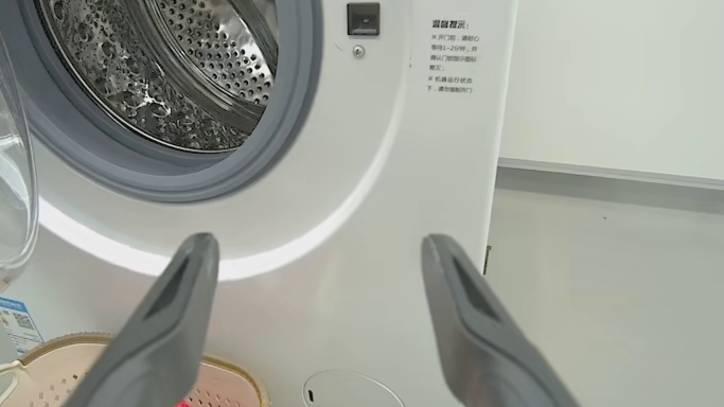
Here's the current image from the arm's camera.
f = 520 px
[INFO] the surface at (x=80, y=223) z-depth (mm): 495
[INFO] the surface at (x=639, y=242) vs the surface at (x=192, y=200) nearer: surface at (x=192, y=200)
[INFO] greater camera distance (the surface at (x=63, y=95), the surface at (x=597, y=368)): surface at (x=597, y=368)
